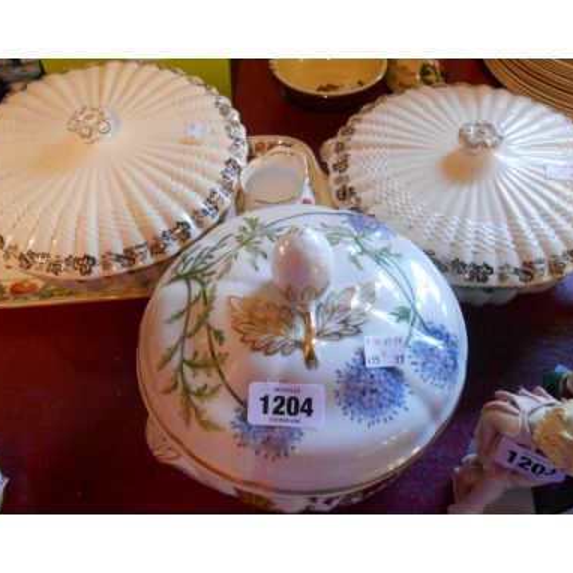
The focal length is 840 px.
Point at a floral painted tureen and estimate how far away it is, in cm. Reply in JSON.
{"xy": [300, 359], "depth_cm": 52.5}
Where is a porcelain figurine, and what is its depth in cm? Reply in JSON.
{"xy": [534, 447], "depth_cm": 52.5}
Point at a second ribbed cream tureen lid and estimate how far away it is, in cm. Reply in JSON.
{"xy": [482, 182], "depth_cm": 67.7}
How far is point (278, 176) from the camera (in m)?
0.714
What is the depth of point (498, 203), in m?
0.670
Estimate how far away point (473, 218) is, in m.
0.664
